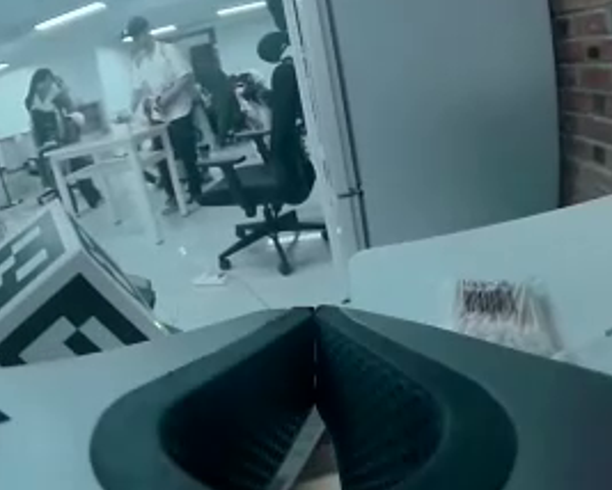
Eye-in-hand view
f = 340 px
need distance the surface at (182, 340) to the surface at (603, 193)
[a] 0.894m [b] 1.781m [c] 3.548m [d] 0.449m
[a] 0.894m

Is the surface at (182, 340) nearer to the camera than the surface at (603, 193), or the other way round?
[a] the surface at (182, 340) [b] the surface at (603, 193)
[a] the surface at (182, 340)

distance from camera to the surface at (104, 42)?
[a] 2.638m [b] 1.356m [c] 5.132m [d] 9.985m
[a] 2.638m

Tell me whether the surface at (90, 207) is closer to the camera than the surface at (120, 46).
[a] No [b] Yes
[a] No

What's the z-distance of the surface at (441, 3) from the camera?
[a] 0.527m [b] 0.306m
[a] 0.527m

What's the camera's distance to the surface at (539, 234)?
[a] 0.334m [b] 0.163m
[a] 0.334m

